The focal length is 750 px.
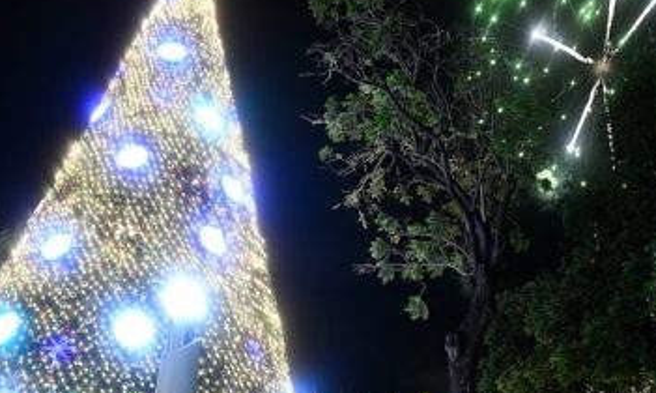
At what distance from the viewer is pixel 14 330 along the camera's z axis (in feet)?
36.8

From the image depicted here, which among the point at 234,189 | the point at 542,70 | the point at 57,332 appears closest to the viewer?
the point at 57,332

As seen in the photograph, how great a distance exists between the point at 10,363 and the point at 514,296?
10611 mm

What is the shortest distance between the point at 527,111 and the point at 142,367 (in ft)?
29.6

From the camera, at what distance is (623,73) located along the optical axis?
1567cm

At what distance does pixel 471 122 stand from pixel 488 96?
0.68m

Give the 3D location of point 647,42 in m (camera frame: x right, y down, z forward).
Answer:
(7.13, -3.45, 16.30)

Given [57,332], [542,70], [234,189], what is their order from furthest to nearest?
1. [542,70]
2. [234,189]
3. [57,332]

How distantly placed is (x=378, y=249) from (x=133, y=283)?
24.0ft

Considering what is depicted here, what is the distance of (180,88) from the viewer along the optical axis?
42.7 feet

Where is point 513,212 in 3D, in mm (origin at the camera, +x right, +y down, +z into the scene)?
(4512, 381, 17939)

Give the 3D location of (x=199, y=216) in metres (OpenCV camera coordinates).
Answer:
(-2.05, 0.32, 12.28)

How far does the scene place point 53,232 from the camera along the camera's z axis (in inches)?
472

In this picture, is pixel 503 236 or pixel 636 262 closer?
pixel 636 262

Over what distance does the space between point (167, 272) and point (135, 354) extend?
4.22ft

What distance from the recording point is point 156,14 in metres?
13.5

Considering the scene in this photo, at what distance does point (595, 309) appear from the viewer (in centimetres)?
1438

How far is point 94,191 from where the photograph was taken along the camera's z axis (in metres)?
12.1

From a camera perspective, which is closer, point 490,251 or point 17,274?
point 17,274

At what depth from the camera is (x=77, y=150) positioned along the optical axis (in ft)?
41.5

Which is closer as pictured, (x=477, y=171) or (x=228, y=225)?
(x=228, y=225)

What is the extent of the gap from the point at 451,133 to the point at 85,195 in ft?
26.8

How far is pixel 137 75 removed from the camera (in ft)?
42.5
